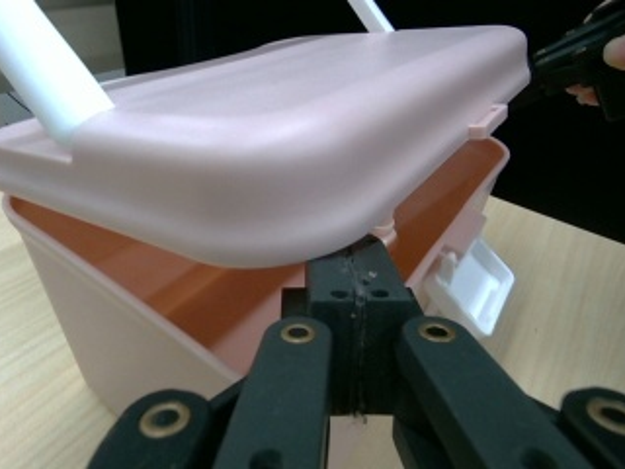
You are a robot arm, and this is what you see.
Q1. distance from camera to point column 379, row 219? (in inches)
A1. 4.0

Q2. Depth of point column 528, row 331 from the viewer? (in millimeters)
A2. 305

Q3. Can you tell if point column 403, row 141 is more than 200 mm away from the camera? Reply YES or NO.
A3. NO.

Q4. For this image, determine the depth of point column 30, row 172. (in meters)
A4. 0.122

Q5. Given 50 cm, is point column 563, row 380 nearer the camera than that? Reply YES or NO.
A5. YES.

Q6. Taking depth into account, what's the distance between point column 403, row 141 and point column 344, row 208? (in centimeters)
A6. 3.2

